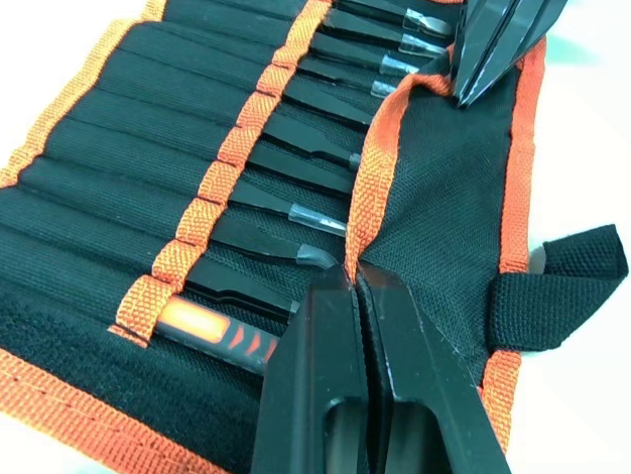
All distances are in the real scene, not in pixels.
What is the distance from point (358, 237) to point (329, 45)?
0.329 ft

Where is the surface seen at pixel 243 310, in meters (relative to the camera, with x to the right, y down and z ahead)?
(-0.020, 0.020, 0.111)

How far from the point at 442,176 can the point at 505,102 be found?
2.26 inches

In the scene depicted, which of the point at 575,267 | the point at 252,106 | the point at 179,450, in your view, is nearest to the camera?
the point at 179,450

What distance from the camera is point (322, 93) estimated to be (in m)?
0.15

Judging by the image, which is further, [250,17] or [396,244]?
[250,17]

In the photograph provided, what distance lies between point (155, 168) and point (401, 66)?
0.11m

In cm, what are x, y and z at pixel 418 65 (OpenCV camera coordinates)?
(4.3, -7.2, 16.5)

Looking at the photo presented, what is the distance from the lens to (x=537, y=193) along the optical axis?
135 mm

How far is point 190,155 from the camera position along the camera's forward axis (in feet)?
0.44

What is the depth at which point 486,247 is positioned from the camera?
121 mm

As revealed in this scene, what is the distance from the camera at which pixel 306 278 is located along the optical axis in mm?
117

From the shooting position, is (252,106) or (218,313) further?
(252,106)

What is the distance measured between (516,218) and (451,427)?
0.10 meters

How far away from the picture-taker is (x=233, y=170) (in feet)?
0.43

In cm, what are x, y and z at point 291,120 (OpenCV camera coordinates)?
(-0.9, -4.2, 14.5)

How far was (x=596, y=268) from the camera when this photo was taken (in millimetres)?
115

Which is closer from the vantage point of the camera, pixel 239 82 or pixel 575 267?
pixel 575 267

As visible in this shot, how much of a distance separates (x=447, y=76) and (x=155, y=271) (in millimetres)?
126

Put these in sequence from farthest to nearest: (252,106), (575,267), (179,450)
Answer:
(252,106) → (575,267) → (179,450)

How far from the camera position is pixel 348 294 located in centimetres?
7.7

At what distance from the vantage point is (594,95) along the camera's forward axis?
157 mm

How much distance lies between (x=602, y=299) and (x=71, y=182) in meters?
0.16
